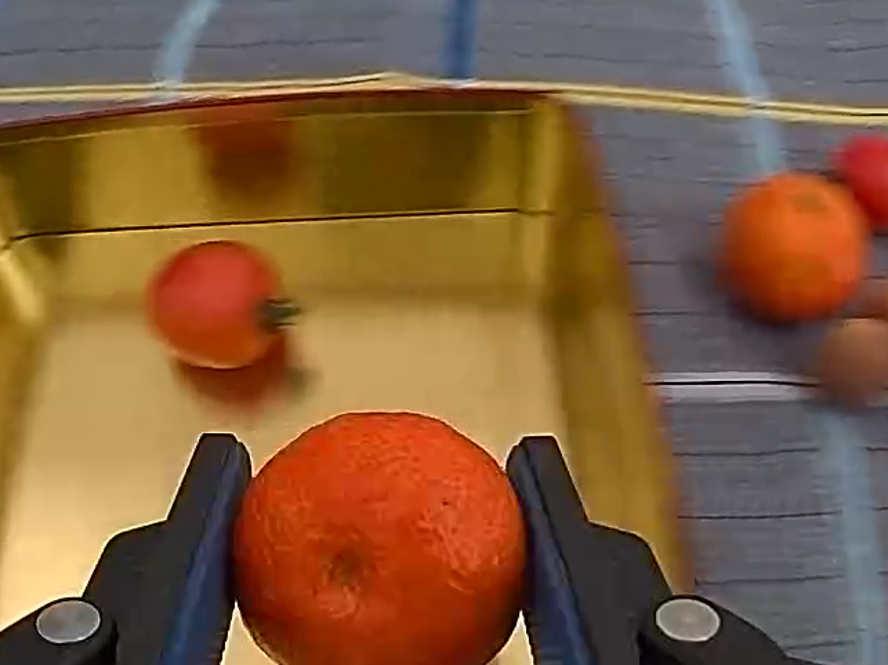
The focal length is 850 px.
To fit around the red fruit near x=220, y=311, the fingers should spread 3.3 cm.
Between the orange near x=381, y=529 and the red fruit near x=220, y=311, the greater distance from the camera belongs to the red fruit.
